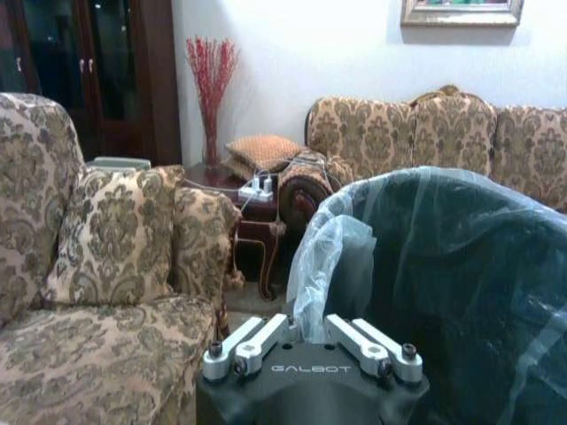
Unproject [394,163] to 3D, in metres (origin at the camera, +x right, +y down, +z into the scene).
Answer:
(0.784, -0.279, 2.097)

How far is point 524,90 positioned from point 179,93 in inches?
110.41

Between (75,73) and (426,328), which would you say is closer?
(426,328)

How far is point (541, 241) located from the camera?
217 millimetres

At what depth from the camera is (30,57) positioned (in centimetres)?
222.1

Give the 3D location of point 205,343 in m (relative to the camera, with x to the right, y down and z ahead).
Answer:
(-0.270, 0.321, 0.944)

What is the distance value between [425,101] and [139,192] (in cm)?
196.6

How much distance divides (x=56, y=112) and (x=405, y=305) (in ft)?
4.69

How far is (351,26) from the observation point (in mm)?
2251

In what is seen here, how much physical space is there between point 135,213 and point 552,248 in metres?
1.14

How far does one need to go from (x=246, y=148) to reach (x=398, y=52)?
4.323 feet

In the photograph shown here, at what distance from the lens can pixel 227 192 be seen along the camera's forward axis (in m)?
1.87

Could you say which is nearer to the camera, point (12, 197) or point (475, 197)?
point (475, 197)

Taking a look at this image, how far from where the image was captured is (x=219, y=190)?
191.6cm

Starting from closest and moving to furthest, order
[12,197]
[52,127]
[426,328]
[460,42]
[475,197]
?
[475,197] < [426,328] < [12,197] < [52,127] < [460,42]

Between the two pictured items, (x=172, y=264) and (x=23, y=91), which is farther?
(x=23, y=91)

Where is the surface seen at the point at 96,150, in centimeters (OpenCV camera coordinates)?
(-154.4, -38.2, 231.0)

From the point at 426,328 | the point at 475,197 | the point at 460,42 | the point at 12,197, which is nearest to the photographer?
the point at 475,197

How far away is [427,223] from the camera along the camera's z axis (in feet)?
0.85

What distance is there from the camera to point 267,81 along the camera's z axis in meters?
2.42

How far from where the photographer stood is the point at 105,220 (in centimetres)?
106.3

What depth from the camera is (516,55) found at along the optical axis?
214.9 centimetres

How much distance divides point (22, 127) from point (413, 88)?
2389 mm
